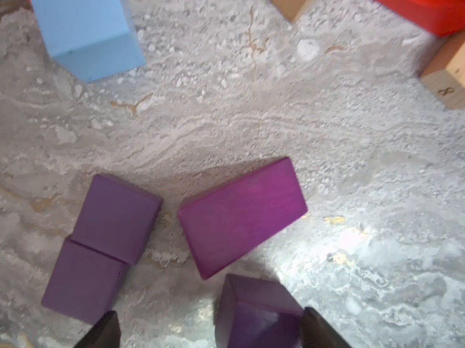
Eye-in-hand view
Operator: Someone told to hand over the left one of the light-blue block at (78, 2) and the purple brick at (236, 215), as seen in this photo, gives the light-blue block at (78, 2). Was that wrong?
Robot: no
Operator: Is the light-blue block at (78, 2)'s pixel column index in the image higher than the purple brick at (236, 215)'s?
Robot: no
